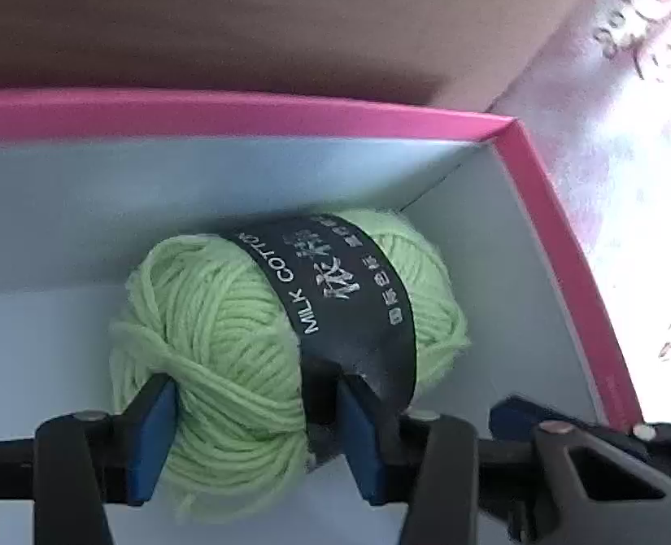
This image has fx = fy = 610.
**Is it the case that the point at (363, 531) lies farther from the camera than the point at (597, 369)? Yes or no?**
yes

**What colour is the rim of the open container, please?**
The rim is pink.

**Depth reading at the point at (568, 434) (centimetres)? Reply in plain English.**
Roughly 9.6 centimetres from the viewpoint.

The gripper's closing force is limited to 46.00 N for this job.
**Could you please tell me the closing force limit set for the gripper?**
46.00 N

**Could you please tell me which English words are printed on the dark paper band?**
Milk Cotton

**Give me the depth of the point at (549, 350). Report lengths in centimetres. Reply in plain English.**
18.2 centimetres.

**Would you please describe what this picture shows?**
A wrist or hand-held gripper's jaws are positioned at a ball of yarn with a paper band, lying in the corner of an open box.

**Taking the box seen at (99, 121) as the closer one, how much farther is the yarn ball seen at (286, 347) (centimetres)? Reply in plain English.**
3.9 centimetres behind.

